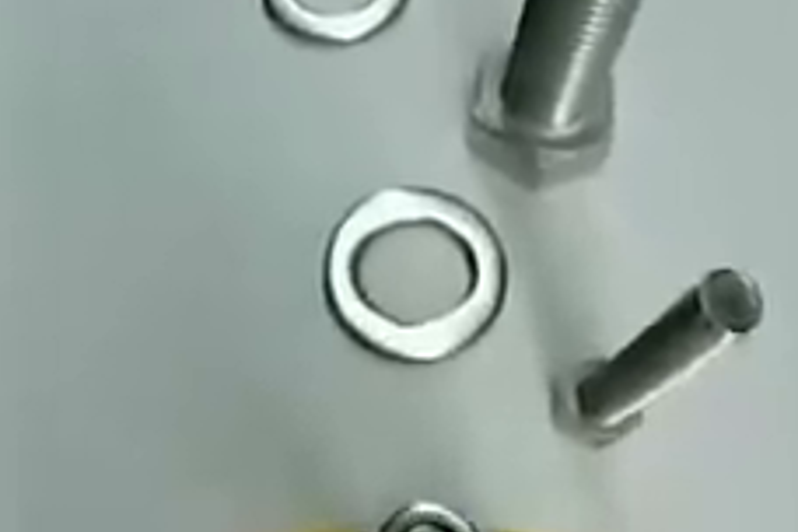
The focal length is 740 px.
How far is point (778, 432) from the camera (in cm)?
13.5
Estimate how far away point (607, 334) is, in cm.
14.4
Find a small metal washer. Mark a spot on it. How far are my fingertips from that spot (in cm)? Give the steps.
Where the fingertips would meet: pixel (449, 517), depth ~ 12.8 cm
Small metal washer: pixel (383, 211), depth ~ 15.1 cm
Ahead = object depth - fingertip depth = 15.1 - 12.8 = 2.3 cm
Right of the fingertips ~ -1.2 cm
Down from the fingertips ~ -5.6 cm
Distance = sqrt(ahead**2 + right**2 + down**2) = sqrt(2.3**2 + (-1.2)**2 + (-5.6)**2) = 6.2 cm
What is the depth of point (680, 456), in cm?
13.3
